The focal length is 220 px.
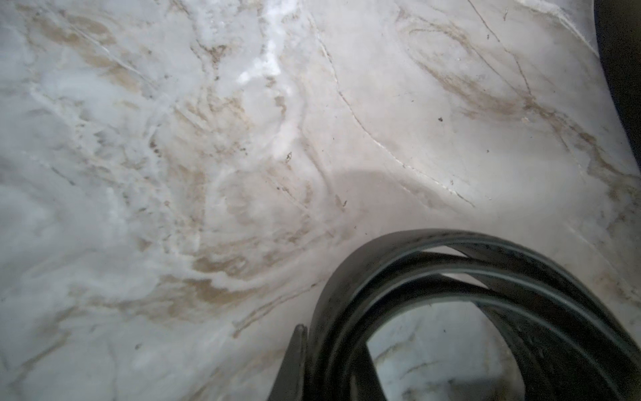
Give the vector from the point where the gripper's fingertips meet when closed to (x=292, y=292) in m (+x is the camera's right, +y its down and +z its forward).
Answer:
(-0.010, -0.016, 0.004)

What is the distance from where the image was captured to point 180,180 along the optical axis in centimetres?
10.1

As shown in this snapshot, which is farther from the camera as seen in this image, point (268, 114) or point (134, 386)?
point (268, 114)

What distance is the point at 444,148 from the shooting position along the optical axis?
0.425ft

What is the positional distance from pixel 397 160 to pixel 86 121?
0.149 metres

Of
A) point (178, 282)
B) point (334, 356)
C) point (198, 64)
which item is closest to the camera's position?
point (334, 356)

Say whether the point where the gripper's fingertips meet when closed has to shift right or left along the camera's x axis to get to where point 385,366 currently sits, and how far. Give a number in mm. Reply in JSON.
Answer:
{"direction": "right", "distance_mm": 30}

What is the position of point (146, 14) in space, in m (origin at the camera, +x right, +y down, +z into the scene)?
(-0.088, -0.094, 0.116)

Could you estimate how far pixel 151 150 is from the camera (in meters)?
0.102

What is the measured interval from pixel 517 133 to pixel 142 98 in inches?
8.38

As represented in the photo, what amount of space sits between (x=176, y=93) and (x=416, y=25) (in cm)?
15.2

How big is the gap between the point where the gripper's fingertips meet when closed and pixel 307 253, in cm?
3.3

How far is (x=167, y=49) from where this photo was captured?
114 millimetres

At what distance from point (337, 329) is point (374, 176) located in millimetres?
73

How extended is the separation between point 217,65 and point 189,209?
2.84 inches

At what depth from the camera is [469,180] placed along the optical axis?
0.419 ft

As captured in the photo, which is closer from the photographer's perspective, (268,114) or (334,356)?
(334,356)

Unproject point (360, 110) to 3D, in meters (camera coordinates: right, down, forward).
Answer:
(0.025, -0.051, 0.126)

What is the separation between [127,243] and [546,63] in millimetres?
275

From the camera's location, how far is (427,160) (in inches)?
4.95

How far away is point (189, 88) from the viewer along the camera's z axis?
11.1cm

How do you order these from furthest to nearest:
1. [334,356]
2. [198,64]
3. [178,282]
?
[198,64] > [178,282] > [334,356]

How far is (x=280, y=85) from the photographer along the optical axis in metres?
0.121

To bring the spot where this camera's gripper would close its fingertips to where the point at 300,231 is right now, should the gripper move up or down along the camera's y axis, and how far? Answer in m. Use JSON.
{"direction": "up", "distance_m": 0.040}

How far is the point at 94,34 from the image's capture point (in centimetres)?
10.9

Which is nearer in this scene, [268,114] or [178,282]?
[178,282]

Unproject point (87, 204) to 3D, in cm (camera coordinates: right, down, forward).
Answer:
(-9.5, -0.2, 9.3)
